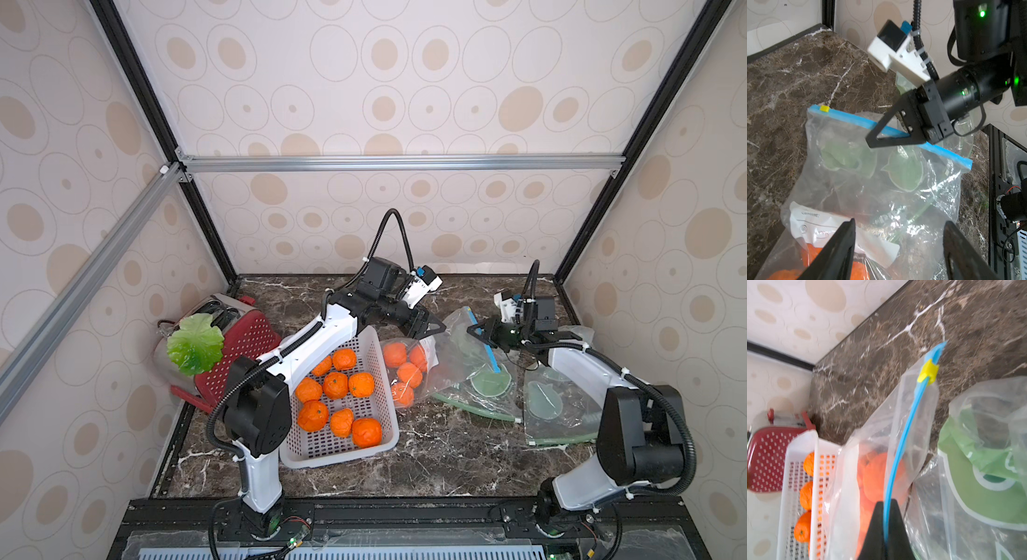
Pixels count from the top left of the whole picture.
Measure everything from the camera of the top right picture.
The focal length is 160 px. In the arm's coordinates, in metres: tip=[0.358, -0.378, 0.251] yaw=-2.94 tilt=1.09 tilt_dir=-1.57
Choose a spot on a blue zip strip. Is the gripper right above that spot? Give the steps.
Blue zip strip: at (845, 117)
Spot straight below the gripper: (852, 242)
Offset right in the image ≈ -0.050 m
Offset up in the image ≈ 0.147 m
Image right, in the arm's axes = (cos(yaw), sin(yaw)) = (cos(-2.94), sin(-2.94)) = (-0.980, -0.200)
Image up, in the arm's axes = (-sin(yaw), cos(yaw)) = (0.200, -0.980)
Move = offset right * image right + offset up * image up = -0.050 * (-0.980, -0.200) + 0.147 * (0.200, -0.980) = (0.078, -0.134) m
Target = tip + move = (0.358, -0.378) + (0.078, -0.134) = (0.436, -0.512) m
Distance to move = sqrt(0.078^2 + (-0.134)^2) = 0.155 m
Lined up (within 0.02 m)? 0.155 >= 0.02, so no
